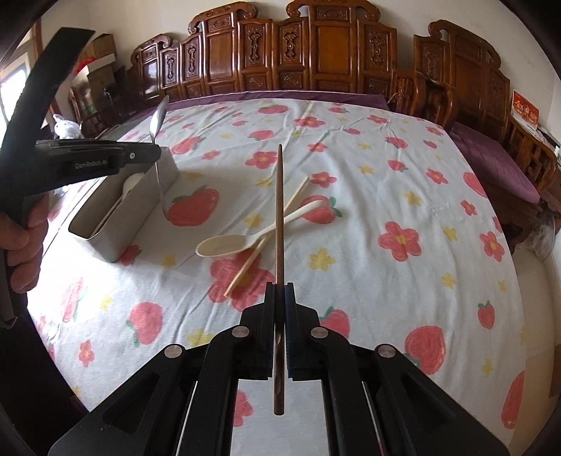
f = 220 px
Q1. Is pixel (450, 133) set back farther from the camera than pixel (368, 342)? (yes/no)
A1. yes

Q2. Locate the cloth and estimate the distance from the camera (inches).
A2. (386, 175), 11.4 inches

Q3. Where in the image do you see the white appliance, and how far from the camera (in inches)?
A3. white appliance not found

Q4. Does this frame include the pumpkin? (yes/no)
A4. no

